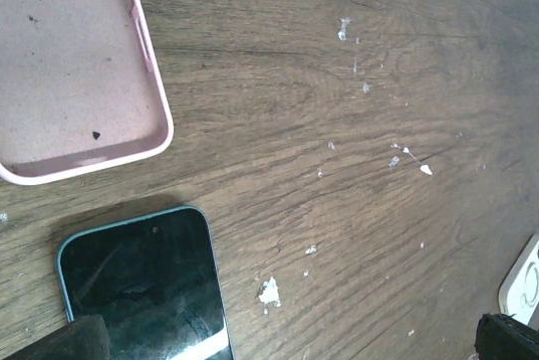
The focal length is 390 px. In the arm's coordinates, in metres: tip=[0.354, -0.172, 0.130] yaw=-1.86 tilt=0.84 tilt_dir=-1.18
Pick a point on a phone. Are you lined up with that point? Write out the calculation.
Phone: pixel (141, 273)
Spot straight below the gripper: (131, 282)
Error right in the image ≈ 0.004 m
Error up in the image ≈ 0.004 m
Image right, in the arm's axes = (cos(yaw), sin(yaw)) = (cos(-1.86), sin(-1.86)) = (-0.285, -0.958)
Image up, in the arm's axes = (-sin(yaw), cos(yaw)) = (0.958, -0.285)
Move = error right × image right + error up × image up = 0.004 × (-0.285, -0.958) + 0.004 × (0.958, -0.285) = (0.003, -0.005) m
Goal = tip + move = (0.354, -0.172) + (0.003, -0.005) = (0.357, -0.177) m
Length of the move = √(0.003² + (-0.005)²) = 0.006 m
Lined up (within 0.02 m)? 0.006 < 0.02, so yes
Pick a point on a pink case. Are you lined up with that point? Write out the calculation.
Pink case: pixel (65, 100)
Spot straight below the gripper: (131, 282)
Error right in the image ≈ -0.028 m
Error up in the image ≈ 0.080 m
Image right, in the arm's axes = (cos(yaw), sin(yaw)) = (cos(-1.86), sin(-1.86)) = (-0.285, -0.958)
Image up, in the arm's axes = (-sin(yaw), cos(yaw)) = (0.958, -0.285)
Move = error right × image right + error up × image up = -0.028 × (-0.285, -0.958) + 0.080 × (0.958, -0.285) = (0.085, 0.004) m
Goal = tip + move = (0.354, -0.172) + (0.085, 0.004) = (0.439, -0.168) m
Length of the move = √(0.085² + 0.004²) = 0.085 m
Lined up (within 0.02 m)? 0.085 ≥ 0.02, so no
